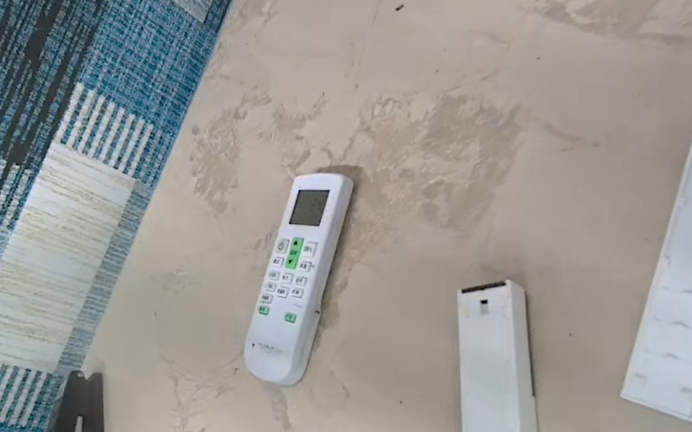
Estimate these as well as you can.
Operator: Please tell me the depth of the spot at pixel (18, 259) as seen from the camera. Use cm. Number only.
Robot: 63
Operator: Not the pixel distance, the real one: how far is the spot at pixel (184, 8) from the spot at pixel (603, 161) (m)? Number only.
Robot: 0.58
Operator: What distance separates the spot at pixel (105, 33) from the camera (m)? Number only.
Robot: 0.65
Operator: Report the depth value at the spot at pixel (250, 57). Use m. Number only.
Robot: 0.59
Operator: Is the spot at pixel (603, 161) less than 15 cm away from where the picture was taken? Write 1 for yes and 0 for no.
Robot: 0
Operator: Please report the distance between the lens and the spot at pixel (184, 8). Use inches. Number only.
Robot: 28
